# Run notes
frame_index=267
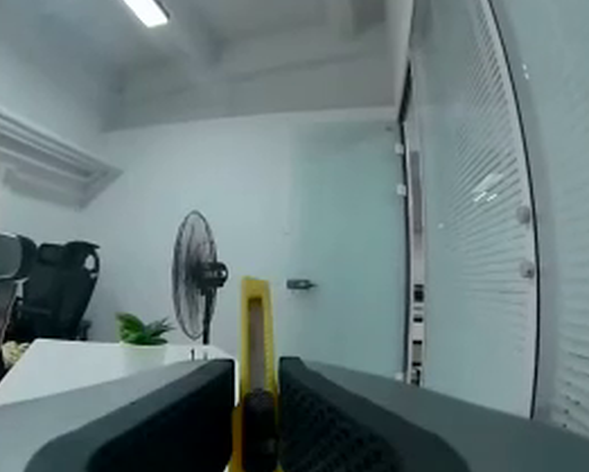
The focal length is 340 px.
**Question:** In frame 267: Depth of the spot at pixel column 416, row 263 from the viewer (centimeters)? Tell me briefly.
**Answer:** About 244 cm.

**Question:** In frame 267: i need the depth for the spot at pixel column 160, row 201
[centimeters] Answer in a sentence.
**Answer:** It's about 293 cm away.

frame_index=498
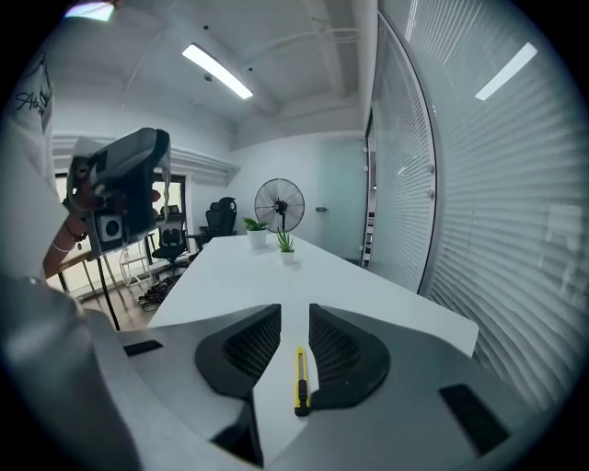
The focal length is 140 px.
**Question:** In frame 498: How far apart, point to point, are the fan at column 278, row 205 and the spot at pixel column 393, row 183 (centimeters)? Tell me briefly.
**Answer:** Just about 149 cm.

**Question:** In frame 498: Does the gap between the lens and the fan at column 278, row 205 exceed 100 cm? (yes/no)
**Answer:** Yes

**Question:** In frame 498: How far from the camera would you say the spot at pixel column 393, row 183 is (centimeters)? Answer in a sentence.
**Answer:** The depth is 86 cm.

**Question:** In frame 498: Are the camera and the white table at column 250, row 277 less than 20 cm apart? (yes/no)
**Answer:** No

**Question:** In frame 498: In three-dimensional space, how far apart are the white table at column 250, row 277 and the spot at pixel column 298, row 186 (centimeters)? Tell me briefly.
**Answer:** About 236 cm, straight-line.

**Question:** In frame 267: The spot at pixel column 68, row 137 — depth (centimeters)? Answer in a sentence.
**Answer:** The spot at pixel column 68, row 137 sits about 277 cm away.

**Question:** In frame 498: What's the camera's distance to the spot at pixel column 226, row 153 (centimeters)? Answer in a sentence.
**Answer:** Its depth is about 277 cm.

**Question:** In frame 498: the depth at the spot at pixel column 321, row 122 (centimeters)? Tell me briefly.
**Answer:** Looks like 215 cm.

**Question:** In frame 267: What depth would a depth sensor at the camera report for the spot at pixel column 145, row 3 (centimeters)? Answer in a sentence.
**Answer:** Its depth is about 184 cm.

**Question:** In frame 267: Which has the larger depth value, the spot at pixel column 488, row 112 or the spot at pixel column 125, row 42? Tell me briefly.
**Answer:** The spot at pixel column 125, row 42.

